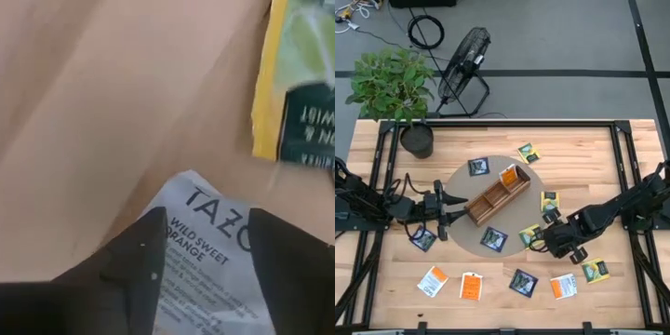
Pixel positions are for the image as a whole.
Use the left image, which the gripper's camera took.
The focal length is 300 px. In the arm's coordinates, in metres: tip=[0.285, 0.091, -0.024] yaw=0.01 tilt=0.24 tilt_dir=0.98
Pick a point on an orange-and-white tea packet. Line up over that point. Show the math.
Orange-and-white tea packet: at (202, 260)
Going straight down, the gripper lands at: (209, 220)
Error right in the image ≈ -0.005 m
Error up in the image ≈ -0.010 m
Image right, in the arm's axes = (cos(yaw), sin(yaw)) = (cos(0.01), sin(0.01)) = (1.000, 0.010)
Image up, in the arm's axes = (-sin(yaw), cos(yaw)) = (-0.010, 1.000)
Move = error right × image right + error up × image up = -0.005 × (1.000, 0.010) + (-0.010) × (-0.010, 1.000) = (-0.005, -0.010) m
New position = tip + move = (0.285, 0.091) + (-0.005, -0.010) = (0.280, 0.081) m
Distance to move = √((-0.005)² + (-0.010)²) = 0.011 m
Already lined up (within 0.02 m)? 0.011 < 0.02, so yes
